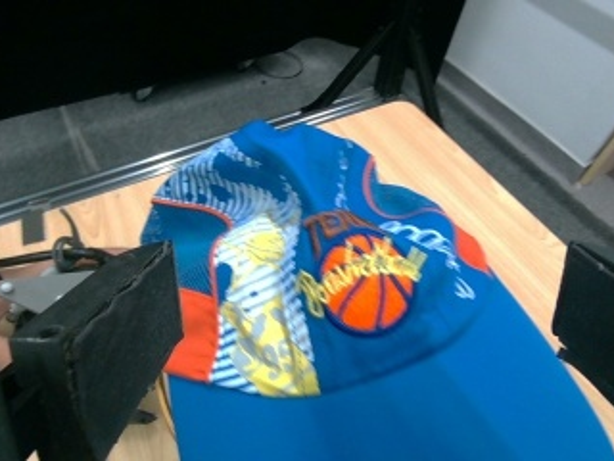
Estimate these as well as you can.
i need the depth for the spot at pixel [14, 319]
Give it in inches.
It's 12 in away.
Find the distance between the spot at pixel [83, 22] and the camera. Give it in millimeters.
I'd say 1272 mm.
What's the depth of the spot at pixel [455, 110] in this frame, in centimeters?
171 cm from the camera.
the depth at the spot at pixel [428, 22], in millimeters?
Looks like 1452 mm.
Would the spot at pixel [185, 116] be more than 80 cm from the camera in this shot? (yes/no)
yes
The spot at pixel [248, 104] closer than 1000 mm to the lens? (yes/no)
no
